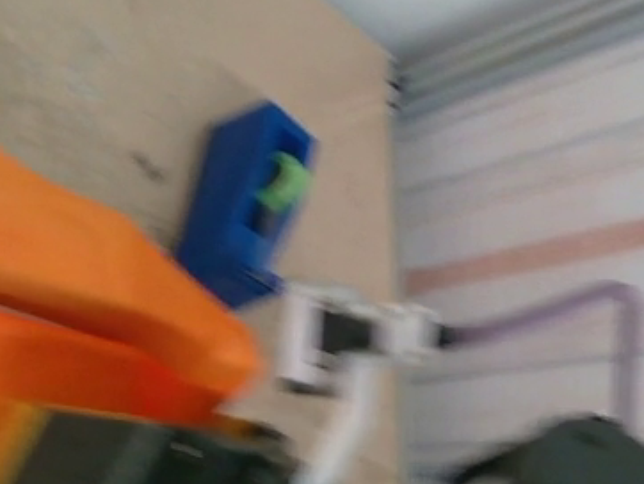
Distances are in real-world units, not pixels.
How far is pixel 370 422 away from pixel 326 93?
1.087 ft

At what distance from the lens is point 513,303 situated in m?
0.741

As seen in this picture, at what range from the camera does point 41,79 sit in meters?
0.458

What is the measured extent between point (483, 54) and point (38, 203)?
0.725 meters

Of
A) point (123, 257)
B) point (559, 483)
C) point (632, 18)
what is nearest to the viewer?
point (559, 483)

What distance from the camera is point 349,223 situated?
2.289 feet

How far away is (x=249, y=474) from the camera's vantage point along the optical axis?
8.18 inches

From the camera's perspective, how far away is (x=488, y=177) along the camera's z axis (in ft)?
2.634

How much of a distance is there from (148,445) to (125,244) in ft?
0.219

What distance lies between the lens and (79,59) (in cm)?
48.4

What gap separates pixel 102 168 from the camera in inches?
18.85

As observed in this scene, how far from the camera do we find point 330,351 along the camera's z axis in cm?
23.8

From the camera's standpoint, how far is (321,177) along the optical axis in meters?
0.678

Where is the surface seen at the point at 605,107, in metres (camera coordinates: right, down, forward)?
(0.303, -0.143, 0.734)

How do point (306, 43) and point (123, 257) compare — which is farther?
point (306, 43)

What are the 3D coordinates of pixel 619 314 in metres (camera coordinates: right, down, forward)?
(0.295, 0.071, 0.668)

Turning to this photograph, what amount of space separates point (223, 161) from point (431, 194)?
37.9cm

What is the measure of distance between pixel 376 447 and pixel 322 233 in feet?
0.687

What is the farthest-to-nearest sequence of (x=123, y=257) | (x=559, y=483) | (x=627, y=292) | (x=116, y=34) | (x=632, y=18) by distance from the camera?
(x=632, y=18), (x=627, y=292), (x=116, y=34), (x=123, y=257), (x=559, y=483)

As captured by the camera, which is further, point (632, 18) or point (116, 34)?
point (632, 18)

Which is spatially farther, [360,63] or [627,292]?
[360,63]

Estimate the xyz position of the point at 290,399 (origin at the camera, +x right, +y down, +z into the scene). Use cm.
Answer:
(-2.6, 13.1, 57.4)

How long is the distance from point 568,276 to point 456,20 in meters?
0.360
